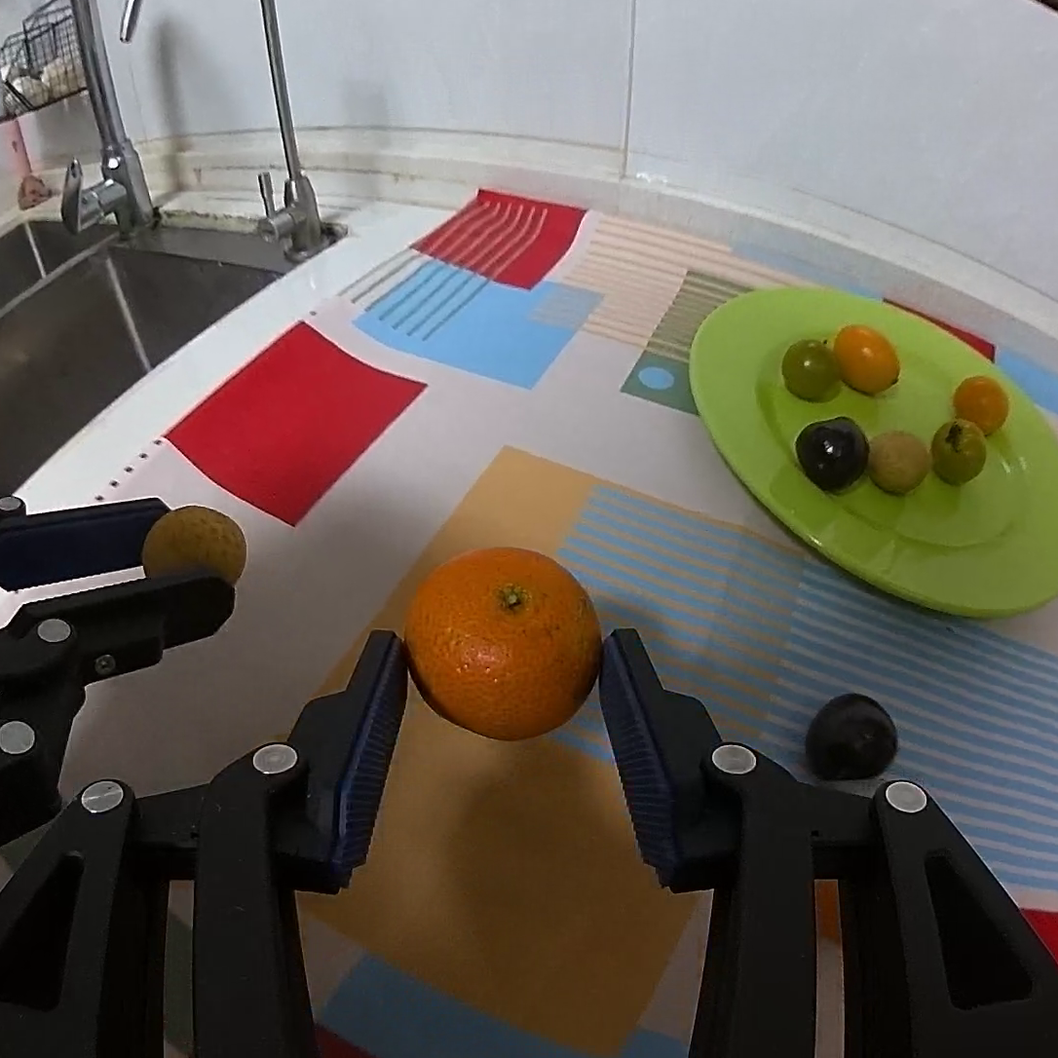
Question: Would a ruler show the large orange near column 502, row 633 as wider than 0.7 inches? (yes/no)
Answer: yes

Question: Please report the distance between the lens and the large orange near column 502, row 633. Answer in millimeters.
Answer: approximately 103 millimeters

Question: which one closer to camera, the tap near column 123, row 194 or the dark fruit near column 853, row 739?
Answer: the dark fruit

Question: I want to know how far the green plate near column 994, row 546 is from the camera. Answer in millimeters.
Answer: approximately 187 millimeters

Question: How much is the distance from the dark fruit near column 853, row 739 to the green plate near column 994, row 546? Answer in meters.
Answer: approximately 0.129 meters

